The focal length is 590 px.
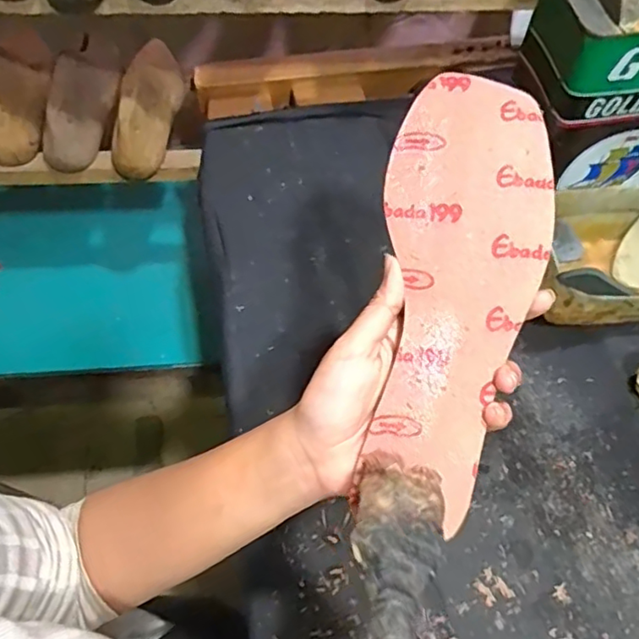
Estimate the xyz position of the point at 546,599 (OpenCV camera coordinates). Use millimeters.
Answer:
(170, 210, 443)

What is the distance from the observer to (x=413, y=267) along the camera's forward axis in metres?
0.303

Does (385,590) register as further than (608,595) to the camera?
No

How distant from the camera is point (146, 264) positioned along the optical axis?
94.1 centimetres

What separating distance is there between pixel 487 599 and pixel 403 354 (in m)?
0.252

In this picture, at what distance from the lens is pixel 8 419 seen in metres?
1.248

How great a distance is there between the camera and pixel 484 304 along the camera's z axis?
295mm

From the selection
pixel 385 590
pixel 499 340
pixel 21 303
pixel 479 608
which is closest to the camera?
pixel 385 590

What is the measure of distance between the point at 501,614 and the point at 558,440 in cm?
17.2

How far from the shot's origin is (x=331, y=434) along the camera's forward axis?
296mm

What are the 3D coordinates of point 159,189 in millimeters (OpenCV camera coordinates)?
(-277, -225, 1022)

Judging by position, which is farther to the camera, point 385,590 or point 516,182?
point 516,182

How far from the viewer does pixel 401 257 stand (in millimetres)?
303

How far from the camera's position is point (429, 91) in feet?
1.046

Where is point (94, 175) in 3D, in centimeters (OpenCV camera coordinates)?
(-26.9, -17.2, 70.5)

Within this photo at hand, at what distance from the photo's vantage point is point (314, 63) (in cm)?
76.6

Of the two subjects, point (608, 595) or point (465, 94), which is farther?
point (608, 595)

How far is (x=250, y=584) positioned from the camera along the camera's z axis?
444mm

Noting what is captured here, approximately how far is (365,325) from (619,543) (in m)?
0.351

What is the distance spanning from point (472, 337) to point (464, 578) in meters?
0.242

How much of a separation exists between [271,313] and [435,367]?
29.7 centimetres

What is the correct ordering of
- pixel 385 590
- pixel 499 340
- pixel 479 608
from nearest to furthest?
pixel 385 590 → pixel 499 340 → pixel 479 608

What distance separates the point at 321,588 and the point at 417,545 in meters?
0.221
